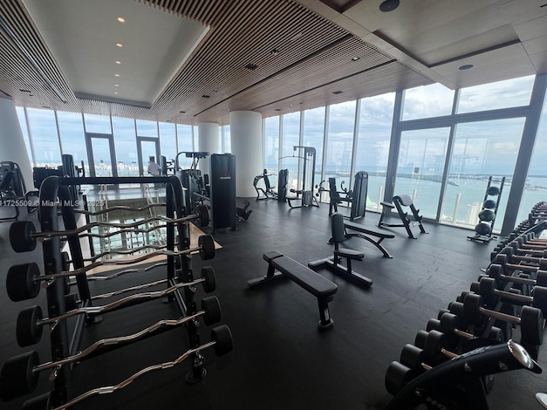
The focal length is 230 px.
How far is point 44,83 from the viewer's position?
19.4ft

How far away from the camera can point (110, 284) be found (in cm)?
282

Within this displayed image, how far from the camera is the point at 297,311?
2.35 meters

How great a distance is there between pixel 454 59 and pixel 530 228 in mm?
3146

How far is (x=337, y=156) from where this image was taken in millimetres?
8230

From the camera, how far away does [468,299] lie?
1316mm

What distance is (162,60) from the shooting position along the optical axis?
17.4ft

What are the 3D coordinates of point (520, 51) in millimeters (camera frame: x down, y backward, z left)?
(-2369, -3559, -3815)

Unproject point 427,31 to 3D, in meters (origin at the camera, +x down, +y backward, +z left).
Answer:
(-2.49, -3.29, -2.22)

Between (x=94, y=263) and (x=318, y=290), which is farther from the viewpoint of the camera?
(x=318, y=290)

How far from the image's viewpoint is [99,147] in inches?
420

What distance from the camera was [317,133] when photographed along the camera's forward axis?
8719 mm

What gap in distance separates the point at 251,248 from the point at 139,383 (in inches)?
103

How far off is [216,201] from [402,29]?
429 cm

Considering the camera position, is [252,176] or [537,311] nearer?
[537,311]

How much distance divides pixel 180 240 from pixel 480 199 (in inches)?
270

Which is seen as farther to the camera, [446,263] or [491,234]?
[491,234]

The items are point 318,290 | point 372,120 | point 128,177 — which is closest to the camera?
point 128,177

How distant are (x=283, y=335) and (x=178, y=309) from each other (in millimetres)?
1099

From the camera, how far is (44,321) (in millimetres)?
1107

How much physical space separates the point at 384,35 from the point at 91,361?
5115 millimetres

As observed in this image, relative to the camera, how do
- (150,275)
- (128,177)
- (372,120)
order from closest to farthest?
(128,177)
(150,275)
(372,120)

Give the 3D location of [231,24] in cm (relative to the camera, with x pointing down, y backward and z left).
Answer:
(-269, -339, 63)
